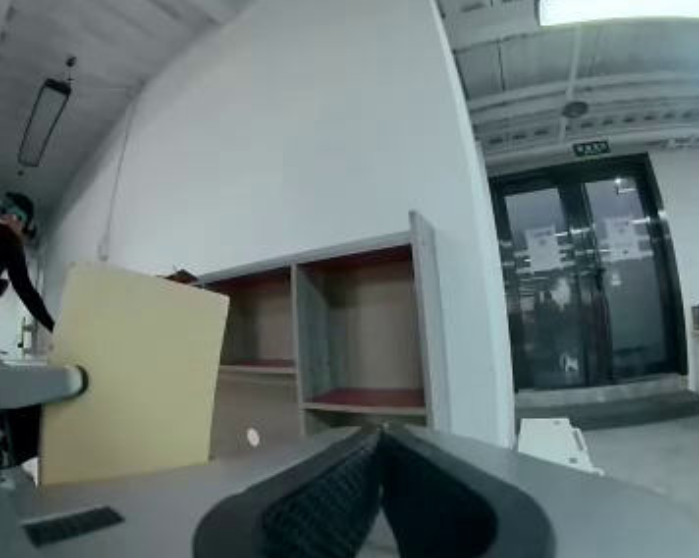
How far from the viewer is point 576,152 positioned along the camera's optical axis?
200.3cm

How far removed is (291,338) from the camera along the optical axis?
0.74 m

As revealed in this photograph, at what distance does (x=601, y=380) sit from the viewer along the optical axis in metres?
2.30

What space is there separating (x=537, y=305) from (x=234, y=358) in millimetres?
2946

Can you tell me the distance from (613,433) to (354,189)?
9.533ft

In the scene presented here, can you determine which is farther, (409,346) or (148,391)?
(409,346)

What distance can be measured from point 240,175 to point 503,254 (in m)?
2.81

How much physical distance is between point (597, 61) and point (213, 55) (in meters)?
2.53

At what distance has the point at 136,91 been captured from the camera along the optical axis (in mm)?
1799

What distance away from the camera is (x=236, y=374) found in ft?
2.78

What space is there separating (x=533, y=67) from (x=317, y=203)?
215.8 centimetres

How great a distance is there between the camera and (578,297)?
98.42 inches

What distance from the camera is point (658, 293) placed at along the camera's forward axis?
6.817 ft

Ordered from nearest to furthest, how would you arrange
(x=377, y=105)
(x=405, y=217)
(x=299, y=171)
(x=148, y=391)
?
(x=148, y=391)
(x=405, y=217)
(x=377, y=105)
(x=299, y=171)

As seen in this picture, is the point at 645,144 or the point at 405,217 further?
the point at 645,144

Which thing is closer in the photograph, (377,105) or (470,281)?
(470,281)

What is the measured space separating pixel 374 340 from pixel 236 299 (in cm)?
42.4

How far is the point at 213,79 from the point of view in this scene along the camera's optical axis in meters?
1.17

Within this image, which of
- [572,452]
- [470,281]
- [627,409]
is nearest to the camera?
[470,281]

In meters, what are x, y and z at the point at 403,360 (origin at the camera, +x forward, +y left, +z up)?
(0.594, -0.110, -0.170)

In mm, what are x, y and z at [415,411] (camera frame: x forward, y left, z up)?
(457, -106, -220)

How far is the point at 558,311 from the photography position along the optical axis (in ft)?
8.48

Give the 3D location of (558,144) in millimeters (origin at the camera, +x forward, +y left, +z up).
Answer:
(2274, -1968, 1303)
